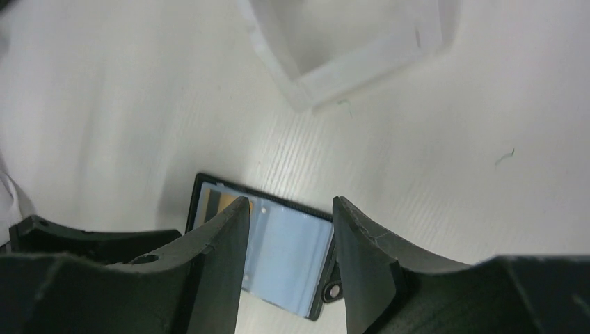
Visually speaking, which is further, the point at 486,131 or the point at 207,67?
the point at 207,67

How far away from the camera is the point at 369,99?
25.9cm

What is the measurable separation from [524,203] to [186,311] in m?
0.26

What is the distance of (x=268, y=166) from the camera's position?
0.949 feet

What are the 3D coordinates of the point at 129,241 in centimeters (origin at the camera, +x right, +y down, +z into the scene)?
(-14.7, 6.6, 26.6)

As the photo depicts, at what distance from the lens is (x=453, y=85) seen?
24.0 cm

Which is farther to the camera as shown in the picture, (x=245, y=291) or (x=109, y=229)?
(x=109, y=229)

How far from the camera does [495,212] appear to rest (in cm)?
23.8

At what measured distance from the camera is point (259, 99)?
0.29 m

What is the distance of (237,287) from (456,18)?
9.94 inches

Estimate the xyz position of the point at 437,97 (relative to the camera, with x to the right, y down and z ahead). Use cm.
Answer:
(11.8, -5.7, 24.4)

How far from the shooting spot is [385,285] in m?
0.07

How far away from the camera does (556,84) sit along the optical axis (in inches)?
8.70

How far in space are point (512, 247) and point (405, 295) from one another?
0.24 m

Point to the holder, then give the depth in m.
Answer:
(295, 254), 0.281 m

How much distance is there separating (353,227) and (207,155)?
235 millimetres

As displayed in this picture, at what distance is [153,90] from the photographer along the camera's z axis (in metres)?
0.32

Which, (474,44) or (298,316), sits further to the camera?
(298,316)
